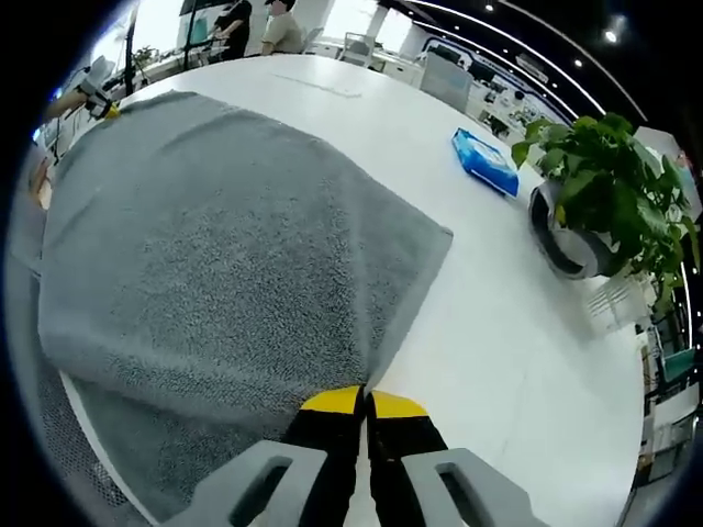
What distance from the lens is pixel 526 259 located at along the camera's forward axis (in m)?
0.245

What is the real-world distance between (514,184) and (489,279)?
246 millimetres

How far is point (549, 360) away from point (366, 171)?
28.2cm

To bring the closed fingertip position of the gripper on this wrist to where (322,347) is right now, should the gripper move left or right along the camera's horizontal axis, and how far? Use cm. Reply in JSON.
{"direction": "left", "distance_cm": 3.1}

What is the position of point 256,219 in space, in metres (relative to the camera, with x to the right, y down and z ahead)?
(-0.071, -0.040, 0.143)

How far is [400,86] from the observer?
660 mm

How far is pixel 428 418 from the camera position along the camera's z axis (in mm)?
74

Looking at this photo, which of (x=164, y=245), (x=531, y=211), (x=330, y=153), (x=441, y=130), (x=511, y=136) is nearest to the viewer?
(x=164, y=245)

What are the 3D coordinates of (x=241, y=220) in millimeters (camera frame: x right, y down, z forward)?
(-81, -38, 138)

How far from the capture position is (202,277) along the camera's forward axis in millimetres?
112

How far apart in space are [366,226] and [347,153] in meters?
0.123

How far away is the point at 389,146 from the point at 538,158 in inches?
97.66

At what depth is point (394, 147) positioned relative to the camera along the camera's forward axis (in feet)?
0.917

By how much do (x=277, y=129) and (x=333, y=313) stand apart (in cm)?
21.7

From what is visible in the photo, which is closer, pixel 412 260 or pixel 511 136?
pixel 412 260

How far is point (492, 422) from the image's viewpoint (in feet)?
0.402

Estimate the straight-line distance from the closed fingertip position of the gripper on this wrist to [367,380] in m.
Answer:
0.016

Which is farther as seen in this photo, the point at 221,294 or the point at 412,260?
the point at 412,260

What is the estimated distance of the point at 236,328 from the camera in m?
0.106

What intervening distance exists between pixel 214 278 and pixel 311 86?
49.4 centimetres

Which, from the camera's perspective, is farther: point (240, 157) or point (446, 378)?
point (240, 157)

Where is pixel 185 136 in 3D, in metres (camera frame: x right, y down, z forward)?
(-0.196, -0.157, 0.165)

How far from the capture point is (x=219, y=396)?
0.085m

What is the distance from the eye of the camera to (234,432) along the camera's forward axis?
7.9 cm

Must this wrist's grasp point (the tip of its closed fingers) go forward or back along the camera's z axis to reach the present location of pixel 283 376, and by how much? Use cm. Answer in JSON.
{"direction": "back", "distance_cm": 2.5}

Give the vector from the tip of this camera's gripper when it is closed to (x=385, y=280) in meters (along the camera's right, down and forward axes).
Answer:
(0.005, -0.053, 0.025)

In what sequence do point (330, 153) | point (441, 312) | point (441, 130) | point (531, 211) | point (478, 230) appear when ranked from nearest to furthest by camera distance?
point (441, 312), point (330, 153), point (478, 230), point (531, 211), point (441, 130)
